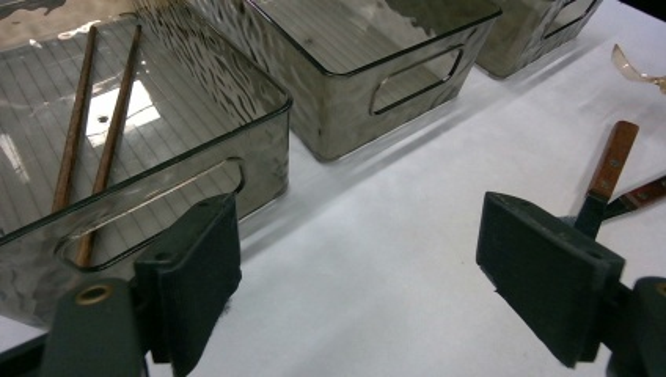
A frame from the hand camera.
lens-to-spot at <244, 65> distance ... 19.0 cm.
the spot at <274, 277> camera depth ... 19.4 cm.
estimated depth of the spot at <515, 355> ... 18.1 cm.
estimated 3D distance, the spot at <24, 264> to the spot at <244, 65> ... 13.4 cm.
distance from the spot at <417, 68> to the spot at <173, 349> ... 30.4 cm.
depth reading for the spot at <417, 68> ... 31.2 cm.
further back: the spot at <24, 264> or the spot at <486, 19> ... The spot at <486, 19>.
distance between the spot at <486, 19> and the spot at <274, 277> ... 21.7 cm.
